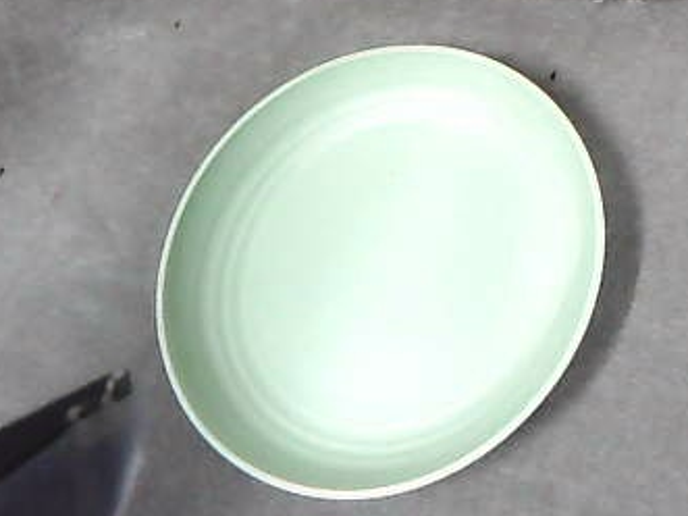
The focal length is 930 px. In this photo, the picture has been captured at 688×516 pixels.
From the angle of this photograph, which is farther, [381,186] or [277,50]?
[277,50]

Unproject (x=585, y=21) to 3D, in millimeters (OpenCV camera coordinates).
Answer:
(110, -109, 418)

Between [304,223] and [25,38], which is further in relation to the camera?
[25,38]

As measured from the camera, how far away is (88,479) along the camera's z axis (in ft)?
0.388

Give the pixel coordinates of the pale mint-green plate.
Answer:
[385, 265]

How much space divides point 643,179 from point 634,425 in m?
0.103

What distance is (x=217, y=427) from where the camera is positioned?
0.397 metres

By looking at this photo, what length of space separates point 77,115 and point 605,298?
304mm

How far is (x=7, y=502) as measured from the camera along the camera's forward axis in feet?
0.337

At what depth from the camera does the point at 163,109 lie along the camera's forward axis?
500 millimetres

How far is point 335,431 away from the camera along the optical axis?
395mm

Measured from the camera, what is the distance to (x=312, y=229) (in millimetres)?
434

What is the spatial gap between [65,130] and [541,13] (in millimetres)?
260

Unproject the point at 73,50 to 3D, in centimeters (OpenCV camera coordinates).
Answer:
(-14.8, -11.5, 54.1)

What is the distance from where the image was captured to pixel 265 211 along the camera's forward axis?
1.447 ft

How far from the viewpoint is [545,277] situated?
38.4cm

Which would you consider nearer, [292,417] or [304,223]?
[292,417]

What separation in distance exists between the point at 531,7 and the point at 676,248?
141 mm
